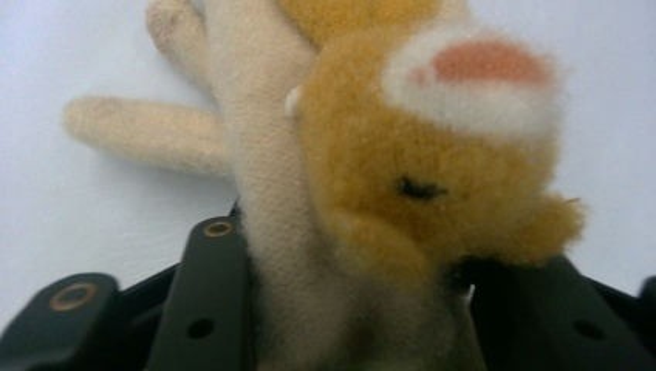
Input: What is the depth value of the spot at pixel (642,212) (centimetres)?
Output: Its depth is about 12.2 centimetres.
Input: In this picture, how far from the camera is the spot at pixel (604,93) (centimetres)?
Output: Roughly 12.8 centimetres from the viewpoint.
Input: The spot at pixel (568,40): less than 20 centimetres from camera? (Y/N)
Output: Y
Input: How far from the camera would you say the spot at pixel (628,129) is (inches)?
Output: Estimated at 4.9 inches.
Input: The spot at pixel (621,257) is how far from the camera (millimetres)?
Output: Close to 122 millimetres.
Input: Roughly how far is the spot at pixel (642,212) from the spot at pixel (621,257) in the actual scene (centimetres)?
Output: Looks like 1.8 centimetres.
